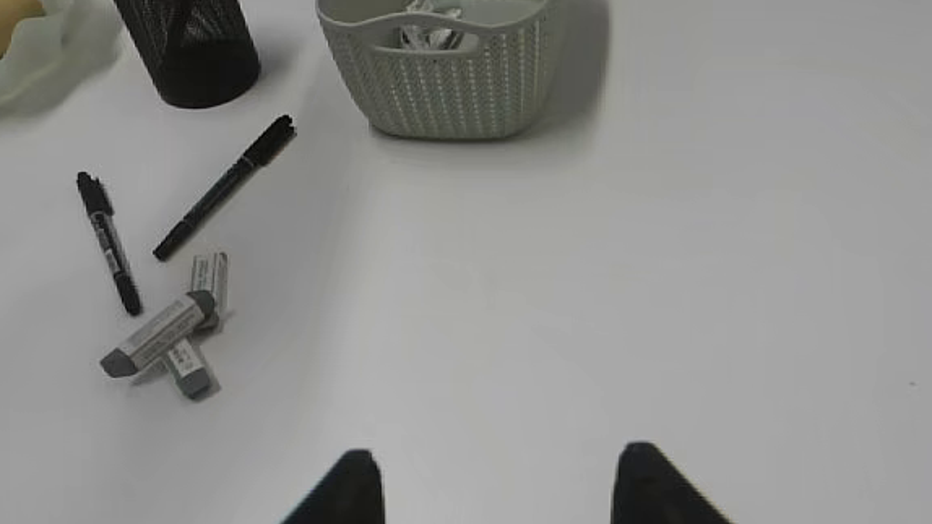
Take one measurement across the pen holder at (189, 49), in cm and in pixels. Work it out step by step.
Real span ~ 7.6 cm
Edge pixels: (139, 52), (243, 15)
Apparent span = sqrt((243 - 139)**2 + (52 - 15)**2) = 110 px
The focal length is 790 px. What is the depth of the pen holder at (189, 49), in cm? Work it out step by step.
Distance = focal length * real span / apparent span = 790 * 7.6 / 110 = 54.6 cm
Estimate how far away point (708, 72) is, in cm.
56.2
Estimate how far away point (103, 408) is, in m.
0.425
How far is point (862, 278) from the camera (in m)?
0.438
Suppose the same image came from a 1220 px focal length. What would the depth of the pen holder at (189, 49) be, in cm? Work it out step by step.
Distance = focal length * real span / apparent span = 1220 * 7.6 / 110 = 84.3 cm
